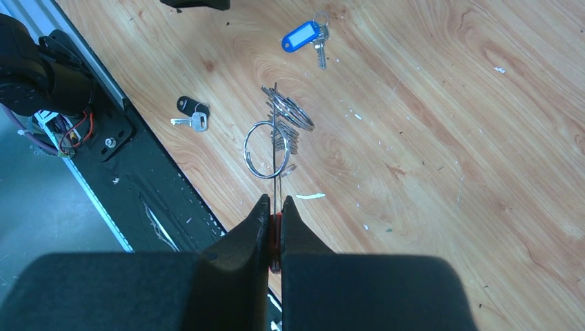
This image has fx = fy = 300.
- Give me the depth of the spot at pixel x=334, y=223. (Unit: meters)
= 0.342
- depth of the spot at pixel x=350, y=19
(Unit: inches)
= 13.5
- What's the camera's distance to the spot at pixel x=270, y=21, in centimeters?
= 36.3
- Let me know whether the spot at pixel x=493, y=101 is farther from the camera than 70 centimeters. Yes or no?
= No.
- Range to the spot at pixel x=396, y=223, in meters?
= 0.328
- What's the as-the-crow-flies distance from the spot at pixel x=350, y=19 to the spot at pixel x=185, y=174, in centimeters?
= 27.7
